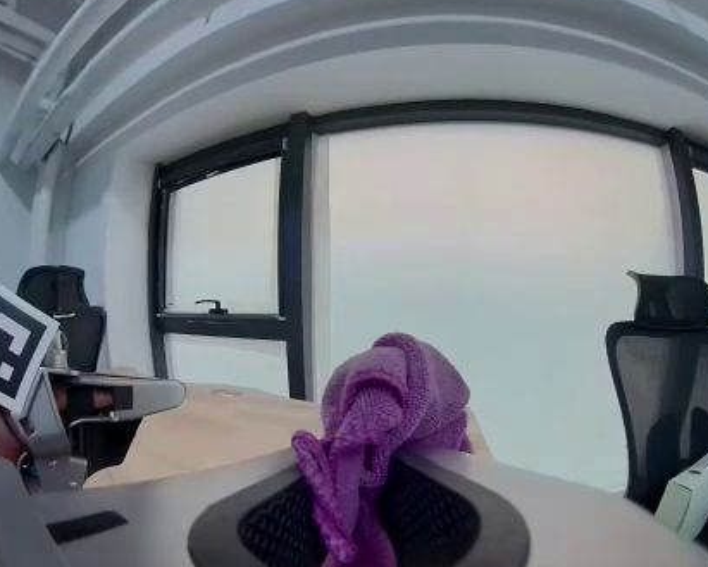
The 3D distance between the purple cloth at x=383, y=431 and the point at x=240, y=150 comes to 131.5 centimetres.
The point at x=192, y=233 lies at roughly 124.8 centimetres from the camera.
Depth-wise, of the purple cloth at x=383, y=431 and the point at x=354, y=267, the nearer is the purple cloth at x=383, y=431.
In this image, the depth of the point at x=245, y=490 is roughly 5.8 centimetres.
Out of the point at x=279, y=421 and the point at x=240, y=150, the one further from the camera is the point at x=240, y=150.
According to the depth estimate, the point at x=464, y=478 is 6.3 centimetres from the camera.
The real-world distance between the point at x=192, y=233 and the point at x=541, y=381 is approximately 173.8 centimetres.
